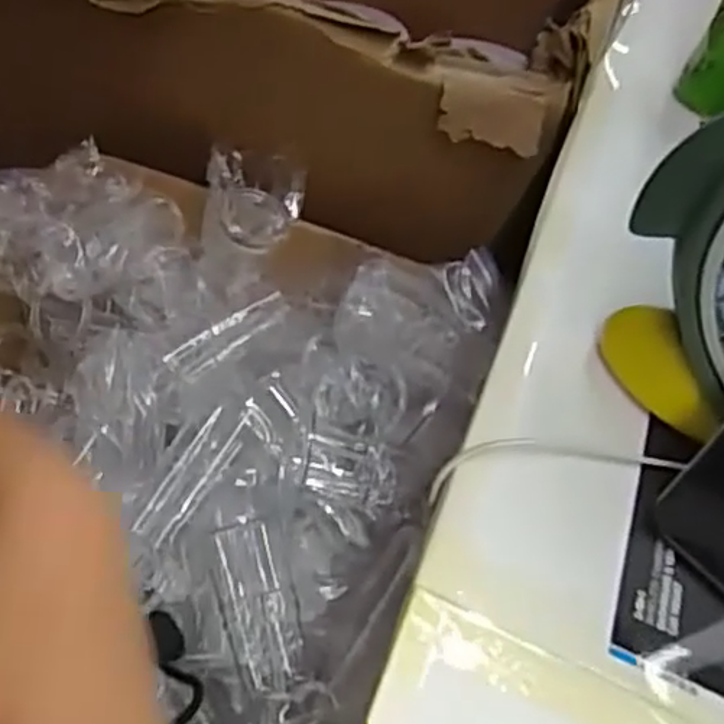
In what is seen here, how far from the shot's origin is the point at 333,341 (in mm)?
677

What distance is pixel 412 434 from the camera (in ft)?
2.056

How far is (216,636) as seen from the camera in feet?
1.928

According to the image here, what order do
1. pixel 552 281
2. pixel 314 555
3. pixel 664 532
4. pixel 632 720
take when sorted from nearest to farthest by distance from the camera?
pixel 632 720 → pixel 664 532 → pixel 552 281 → pixel 314 555

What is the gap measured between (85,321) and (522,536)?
408 mm

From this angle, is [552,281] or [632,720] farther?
[552,281]

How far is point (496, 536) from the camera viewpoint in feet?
1.387

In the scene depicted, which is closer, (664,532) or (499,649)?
(499,649)

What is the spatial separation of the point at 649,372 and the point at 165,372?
340 mm

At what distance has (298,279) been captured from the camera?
71.3cm

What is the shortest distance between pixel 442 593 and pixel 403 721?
5.8 centimetres

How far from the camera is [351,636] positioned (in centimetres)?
59.3

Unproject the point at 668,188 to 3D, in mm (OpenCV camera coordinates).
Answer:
(147, -86, 431)

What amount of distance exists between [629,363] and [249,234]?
0.306 metres

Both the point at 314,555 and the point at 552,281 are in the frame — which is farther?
the point at 314,555

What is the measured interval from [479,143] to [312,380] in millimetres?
221

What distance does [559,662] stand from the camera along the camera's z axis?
0.396 m

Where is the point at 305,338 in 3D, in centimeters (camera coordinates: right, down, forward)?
(-4.6, -2.0, 67.7)

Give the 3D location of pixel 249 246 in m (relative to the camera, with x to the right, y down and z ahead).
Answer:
(-0.090, -0.093, 0.667)

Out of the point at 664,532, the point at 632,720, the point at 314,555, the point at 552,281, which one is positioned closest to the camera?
the point at 632,720

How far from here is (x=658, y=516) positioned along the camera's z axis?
44.2 centimetres

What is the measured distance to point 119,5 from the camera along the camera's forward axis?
641 mm

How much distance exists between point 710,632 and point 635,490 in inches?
2.66
